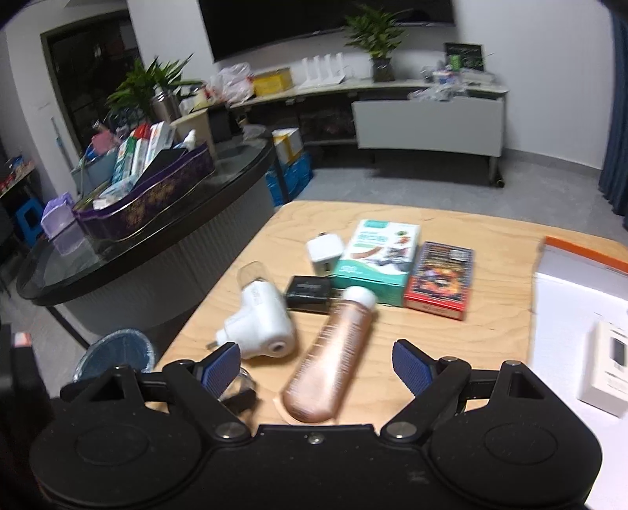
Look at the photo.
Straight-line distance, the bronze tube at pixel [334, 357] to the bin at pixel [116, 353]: 50.2 centimetres.
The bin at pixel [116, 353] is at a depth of 48.1 centimetres.
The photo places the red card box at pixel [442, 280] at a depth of 26.3 centimetres.
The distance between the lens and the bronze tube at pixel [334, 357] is 22.3 centimetres.
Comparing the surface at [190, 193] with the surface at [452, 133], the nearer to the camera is the surface at [190, 193].
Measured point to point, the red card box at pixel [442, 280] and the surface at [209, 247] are 41.4 centimetres apart.
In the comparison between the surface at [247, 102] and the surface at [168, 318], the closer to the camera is the surface at [168, 318].
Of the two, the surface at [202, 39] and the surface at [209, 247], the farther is the surface at [202, 39].
